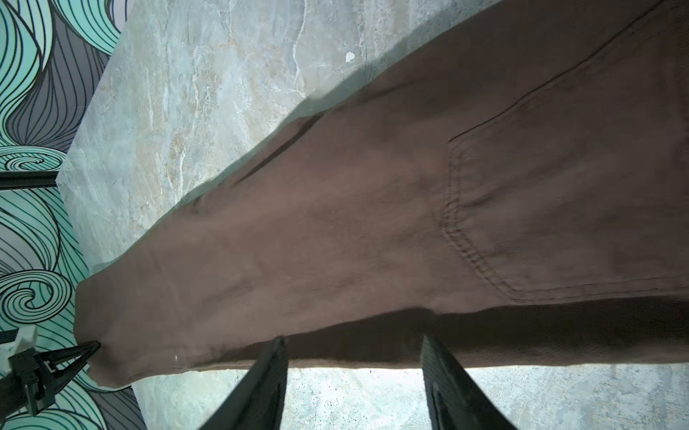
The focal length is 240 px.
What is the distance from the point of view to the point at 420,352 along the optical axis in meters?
0.19

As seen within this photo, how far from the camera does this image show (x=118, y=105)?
0.39m

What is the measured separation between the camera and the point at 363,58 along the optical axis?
197 mm

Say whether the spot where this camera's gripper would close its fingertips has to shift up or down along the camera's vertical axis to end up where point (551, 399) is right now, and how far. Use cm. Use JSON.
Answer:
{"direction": "down", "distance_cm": 7.6}

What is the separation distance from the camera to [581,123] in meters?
0.13

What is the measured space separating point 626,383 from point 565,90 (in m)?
0.18

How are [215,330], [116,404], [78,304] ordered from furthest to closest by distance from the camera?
[116,404] → [78,304] → [215,330]

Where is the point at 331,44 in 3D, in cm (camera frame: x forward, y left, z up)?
(20.7, 1.8, 13.5)

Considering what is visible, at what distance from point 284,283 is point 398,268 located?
129 mm

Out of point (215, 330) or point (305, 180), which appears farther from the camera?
point (215, 330)

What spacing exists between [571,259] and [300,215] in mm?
197

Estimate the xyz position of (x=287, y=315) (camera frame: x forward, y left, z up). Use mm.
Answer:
(263, 71, -105)

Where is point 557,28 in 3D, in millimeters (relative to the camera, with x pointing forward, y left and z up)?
(128, -108, 92)

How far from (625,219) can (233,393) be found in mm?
191

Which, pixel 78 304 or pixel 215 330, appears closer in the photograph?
pixel 215 330

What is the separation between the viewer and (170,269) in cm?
35.7

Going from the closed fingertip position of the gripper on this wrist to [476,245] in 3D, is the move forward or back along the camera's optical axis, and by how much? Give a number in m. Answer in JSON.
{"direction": "forward", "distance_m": 0.065}

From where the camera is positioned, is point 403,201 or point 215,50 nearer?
point 403,201

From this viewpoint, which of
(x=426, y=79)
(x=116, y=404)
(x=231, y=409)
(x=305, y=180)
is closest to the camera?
(x=231, y=409)

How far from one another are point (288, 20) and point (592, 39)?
224mm

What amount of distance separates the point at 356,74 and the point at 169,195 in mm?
338

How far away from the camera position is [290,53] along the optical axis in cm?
22.8

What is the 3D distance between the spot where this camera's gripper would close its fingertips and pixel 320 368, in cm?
21.8

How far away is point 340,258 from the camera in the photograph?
0.21m

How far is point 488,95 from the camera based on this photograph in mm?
145

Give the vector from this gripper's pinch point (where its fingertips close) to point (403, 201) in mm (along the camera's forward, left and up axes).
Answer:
(81, -38, 58)

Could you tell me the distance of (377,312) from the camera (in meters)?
0.21
